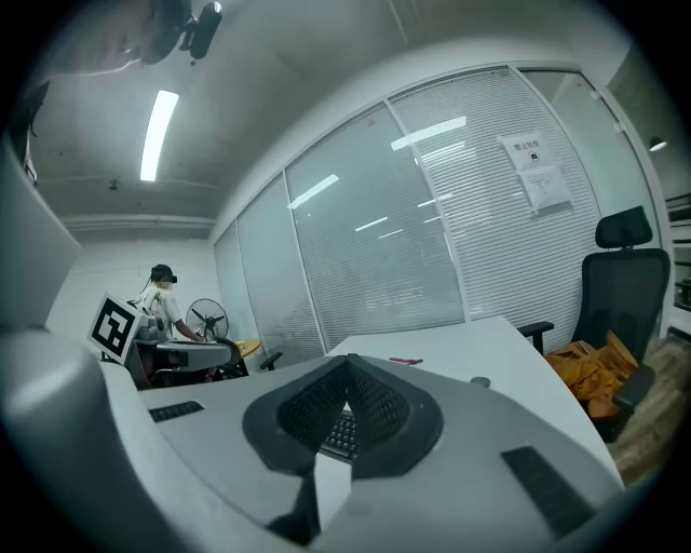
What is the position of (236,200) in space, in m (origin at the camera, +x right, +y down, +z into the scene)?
(-1.517, -1.060, 1.903)

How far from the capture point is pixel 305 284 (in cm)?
137.6

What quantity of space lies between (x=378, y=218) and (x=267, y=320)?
1.62m

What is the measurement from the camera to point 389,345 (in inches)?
33.50

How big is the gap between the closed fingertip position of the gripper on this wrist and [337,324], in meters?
1.19

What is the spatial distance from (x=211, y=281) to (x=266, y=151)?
234.2 cm

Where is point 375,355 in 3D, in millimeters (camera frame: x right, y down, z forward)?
(145, 398, 766)

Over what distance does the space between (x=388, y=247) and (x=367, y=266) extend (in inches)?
7.18

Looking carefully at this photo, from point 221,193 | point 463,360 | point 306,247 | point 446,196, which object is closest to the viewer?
point 463,360

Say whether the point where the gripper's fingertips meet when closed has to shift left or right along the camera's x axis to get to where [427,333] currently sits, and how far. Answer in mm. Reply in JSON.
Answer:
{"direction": "right", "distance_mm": 460}

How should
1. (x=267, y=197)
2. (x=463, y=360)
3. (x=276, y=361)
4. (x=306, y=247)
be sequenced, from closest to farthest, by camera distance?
(x=463, y=360) → (x=306, y=247) → (x=267, y=197) → (x=276, y=361)

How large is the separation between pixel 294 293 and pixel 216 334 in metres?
1.97

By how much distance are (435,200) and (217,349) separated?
1.07 m

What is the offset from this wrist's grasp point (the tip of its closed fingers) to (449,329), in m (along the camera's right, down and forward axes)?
(0.566, 0.236, 0.668)

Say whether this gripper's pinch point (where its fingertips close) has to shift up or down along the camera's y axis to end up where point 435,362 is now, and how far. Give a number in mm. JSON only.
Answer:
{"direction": "down", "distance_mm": 283}

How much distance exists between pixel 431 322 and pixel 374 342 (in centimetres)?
36.7

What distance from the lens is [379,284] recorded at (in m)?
1.05

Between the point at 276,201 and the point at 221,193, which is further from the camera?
the point at 221,193

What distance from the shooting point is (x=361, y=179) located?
3.379 ft

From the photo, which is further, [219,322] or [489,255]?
[219,322]

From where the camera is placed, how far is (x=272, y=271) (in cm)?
159.6

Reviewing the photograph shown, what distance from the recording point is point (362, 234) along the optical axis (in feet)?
3.52

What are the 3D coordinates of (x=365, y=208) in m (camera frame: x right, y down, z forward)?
(0.128, -0.451, 1.038)

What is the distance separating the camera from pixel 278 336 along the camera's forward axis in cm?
168.8

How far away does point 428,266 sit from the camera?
0.88 meters

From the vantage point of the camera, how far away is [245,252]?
186.5cm

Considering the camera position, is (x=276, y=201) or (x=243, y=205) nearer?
(x=276, y=201)
